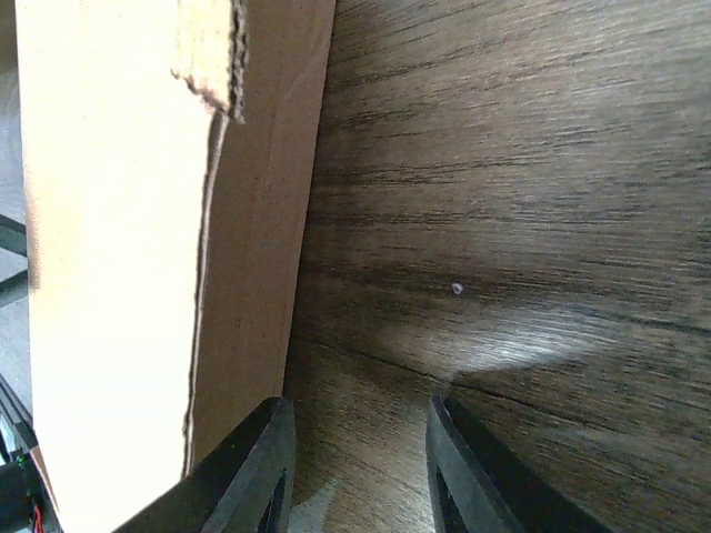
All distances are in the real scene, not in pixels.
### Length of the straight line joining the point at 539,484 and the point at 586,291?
The distance of the point at 539,484 from the point at 586,291 is about 3.5 cm.

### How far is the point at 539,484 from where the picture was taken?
From where the picture was taken, the point at 539,484 is about 5.9 cm away.

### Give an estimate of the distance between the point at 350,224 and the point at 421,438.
The distance separating the point at 350,224 and the point at 421,438 is roughly 5.6 cm.

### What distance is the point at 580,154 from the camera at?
From where the picture was taken, the point at 580,154 is about 7.5 cm away.

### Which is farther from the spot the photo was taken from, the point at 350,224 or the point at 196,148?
Between the point at 350,224 and the point at 196,148, the one lying at greater depth is the point at 350,224.

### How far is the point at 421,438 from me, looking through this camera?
From where the picture was taken, the point at 421,438 is about 10.4 cm away.

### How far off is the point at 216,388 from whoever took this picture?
The estimated depth of the point at 216,388 from the camera is 10.7 cm.

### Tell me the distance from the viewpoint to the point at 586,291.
In this image, the depth of the point at 586,291 is roughly 7.6 cm.

